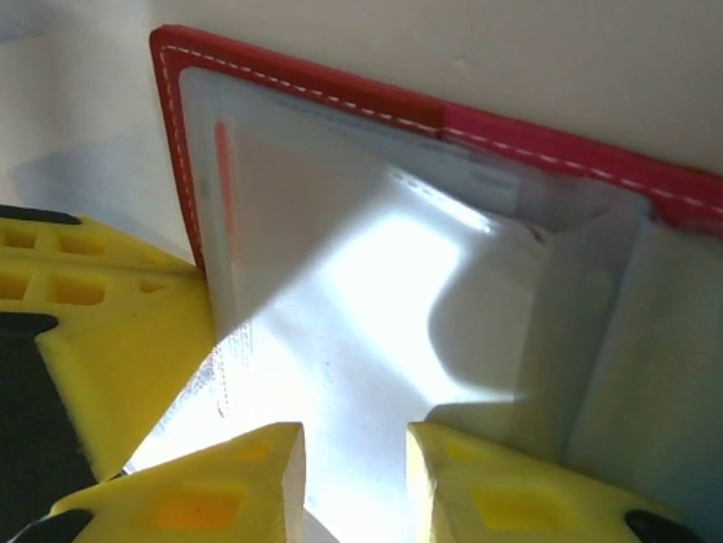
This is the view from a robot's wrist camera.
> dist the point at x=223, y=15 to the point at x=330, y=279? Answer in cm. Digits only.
4.6
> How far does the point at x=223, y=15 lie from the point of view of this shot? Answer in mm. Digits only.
90
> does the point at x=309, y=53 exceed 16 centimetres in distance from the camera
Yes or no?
No
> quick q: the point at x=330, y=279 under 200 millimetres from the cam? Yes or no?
Yes
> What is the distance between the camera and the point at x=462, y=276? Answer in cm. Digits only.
7.1
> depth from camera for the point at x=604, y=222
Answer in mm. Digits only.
61
